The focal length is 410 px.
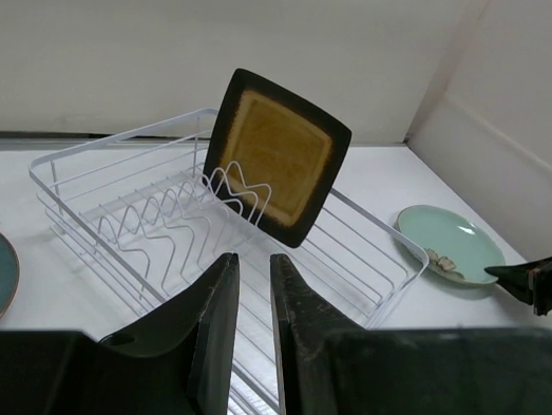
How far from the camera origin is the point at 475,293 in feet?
2.23

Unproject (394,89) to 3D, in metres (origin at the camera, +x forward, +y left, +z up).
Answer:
(0.947, -0.269, 0.269)

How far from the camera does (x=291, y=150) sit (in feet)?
1.78

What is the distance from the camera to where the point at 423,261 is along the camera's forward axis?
661 millimetres

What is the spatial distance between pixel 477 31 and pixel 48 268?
0.94 metres

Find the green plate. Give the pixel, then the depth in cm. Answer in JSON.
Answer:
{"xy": [445, 242], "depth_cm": 75.2}

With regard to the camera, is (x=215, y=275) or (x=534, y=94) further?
(x=534, y=94)

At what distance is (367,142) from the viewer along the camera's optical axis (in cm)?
102.9

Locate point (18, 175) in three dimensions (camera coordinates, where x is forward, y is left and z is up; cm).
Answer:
(58.1, 36.9, 4.5)

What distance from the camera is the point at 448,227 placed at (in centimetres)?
78.9

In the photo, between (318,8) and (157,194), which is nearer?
(157,194)

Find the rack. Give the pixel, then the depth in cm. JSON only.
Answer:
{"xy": [140, 214], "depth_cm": 59.5}

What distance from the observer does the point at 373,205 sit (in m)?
0.79

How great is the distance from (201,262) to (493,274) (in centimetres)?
47.9

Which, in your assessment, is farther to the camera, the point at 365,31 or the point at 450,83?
the point at 450,83

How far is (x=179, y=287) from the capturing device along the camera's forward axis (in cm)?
51.8

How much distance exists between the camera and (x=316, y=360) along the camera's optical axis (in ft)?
0.14

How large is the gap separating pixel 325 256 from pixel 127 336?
58.4cm

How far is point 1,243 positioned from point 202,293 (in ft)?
1.49
